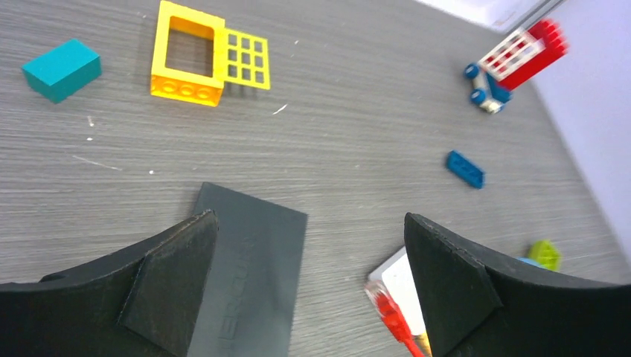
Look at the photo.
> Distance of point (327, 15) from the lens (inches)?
19.5 in
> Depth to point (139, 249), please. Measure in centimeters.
9.6 cm
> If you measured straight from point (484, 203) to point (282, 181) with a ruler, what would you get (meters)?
0.320 m
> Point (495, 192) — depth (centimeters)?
49.9 cm
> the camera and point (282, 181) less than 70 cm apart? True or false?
true
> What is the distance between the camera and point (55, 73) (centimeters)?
25.3 cm
